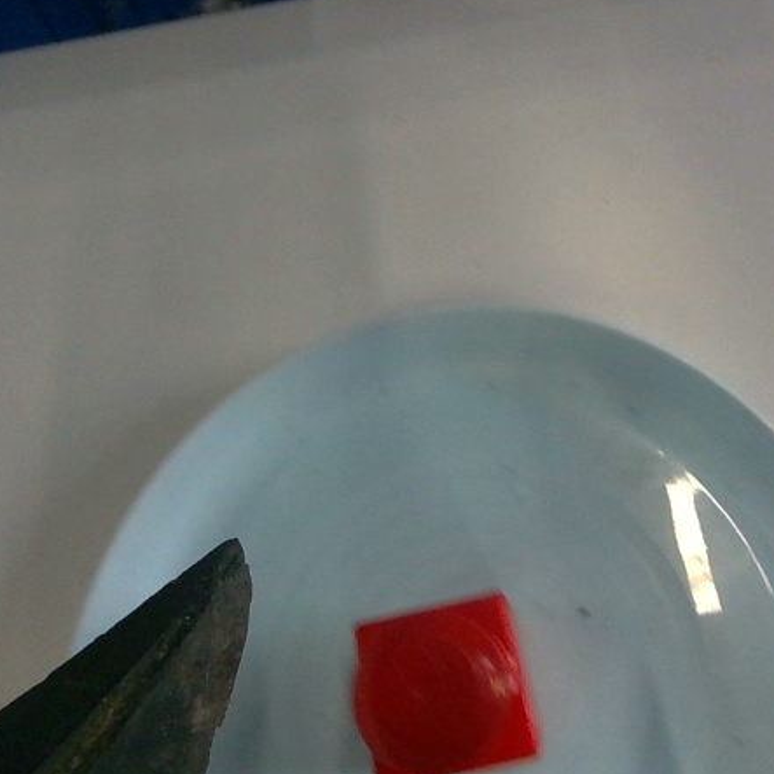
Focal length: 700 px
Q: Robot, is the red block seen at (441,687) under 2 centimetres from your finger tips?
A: Nope
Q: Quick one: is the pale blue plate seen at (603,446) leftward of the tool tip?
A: Nope
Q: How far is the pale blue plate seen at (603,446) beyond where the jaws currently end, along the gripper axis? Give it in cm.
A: 8 centimetres.
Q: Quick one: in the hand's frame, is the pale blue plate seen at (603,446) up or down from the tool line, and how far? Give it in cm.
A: 3 centimetres down.
